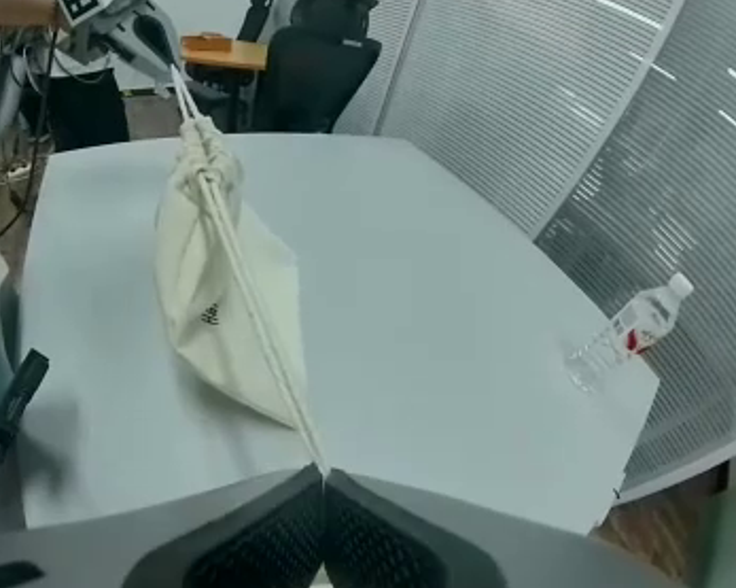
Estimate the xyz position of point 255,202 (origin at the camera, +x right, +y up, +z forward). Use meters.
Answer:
(-0.193, 0.162, 0.533)

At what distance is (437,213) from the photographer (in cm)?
70.6

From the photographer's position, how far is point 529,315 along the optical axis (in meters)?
0.550

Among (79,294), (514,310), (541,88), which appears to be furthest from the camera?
(541,88)

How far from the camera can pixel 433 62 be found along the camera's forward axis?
1422 mm

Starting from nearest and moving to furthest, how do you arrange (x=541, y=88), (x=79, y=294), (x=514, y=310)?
(x=79, y=294) < (x=514, y=310) < (x=541, y=88)

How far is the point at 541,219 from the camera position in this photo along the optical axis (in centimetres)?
123.4

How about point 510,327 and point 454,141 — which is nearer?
point 510,327

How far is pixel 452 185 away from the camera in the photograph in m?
0.864

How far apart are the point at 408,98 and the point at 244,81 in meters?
1.521

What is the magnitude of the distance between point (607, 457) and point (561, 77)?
49.96 inches

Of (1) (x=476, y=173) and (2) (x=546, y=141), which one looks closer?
(2) (x=546, y=141)

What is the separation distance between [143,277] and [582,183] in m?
1.355

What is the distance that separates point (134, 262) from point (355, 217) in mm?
375

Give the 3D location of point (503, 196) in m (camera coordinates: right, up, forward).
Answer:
(0.591, 0.426, 1.346)

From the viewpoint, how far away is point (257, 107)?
993 millimetres

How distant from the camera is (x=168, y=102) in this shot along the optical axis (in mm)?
2747

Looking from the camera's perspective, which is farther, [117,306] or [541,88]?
[541,88]

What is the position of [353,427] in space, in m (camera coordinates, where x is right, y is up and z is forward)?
(-0.013, -0.136, 0.310)

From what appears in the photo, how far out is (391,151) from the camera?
913 mm

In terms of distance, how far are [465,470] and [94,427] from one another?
378mm

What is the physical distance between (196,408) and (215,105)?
119.2cm

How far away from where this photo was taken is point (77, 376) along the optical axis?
243 millimetres
